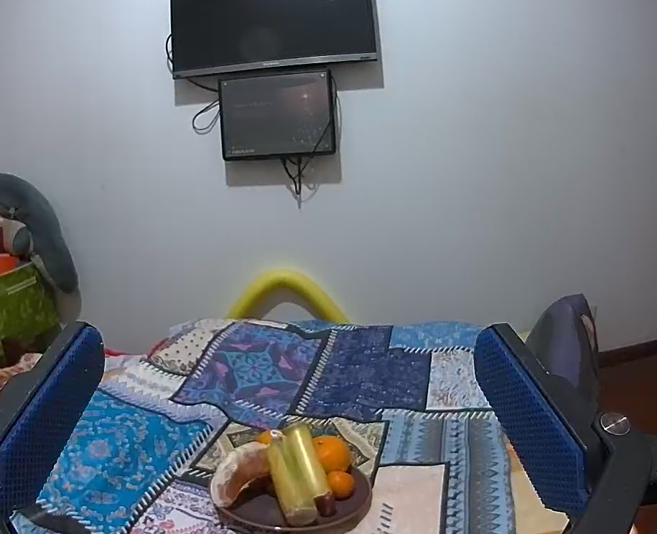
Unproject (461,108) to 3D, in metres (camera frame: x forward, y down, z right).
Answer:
(1.449, -0.543, 0.479)

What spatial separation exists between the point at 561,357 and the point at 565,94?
957mm

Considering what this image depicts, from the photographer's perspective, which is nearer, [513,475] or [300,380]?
[513,475]

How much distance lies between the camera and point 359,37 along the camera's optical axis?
1338 mm

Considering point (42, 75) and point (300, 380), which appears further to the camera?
point (42, 75)

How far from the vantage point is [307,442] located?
518 mm

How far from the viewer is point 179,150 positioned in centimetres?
153.0

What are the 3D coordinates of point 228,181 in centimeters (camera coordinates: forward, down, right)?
(155.4, -30.5, -36.0)

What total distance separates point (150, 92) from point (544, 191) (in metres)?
1.532

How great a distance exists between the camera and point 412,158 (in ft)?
4.931

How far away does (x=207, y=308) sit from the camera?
66.21 inches

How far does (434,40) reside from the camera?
1389mm

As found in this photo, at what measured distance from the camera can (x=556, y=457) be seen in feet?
0.285

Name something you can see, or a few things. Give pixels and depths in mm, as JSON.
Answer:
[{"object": "dark round plate", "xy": [345, 514], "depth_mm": 451}]

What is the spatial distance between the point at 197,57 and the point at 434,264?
112.6 centimetres

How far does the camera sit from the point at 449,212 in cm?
154.7

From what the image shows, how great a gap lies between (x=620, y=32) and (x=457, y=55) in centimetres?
77.0

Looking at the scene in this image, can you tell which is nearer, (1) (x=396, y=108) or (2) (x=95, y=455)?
(2) (x=95, y=455)
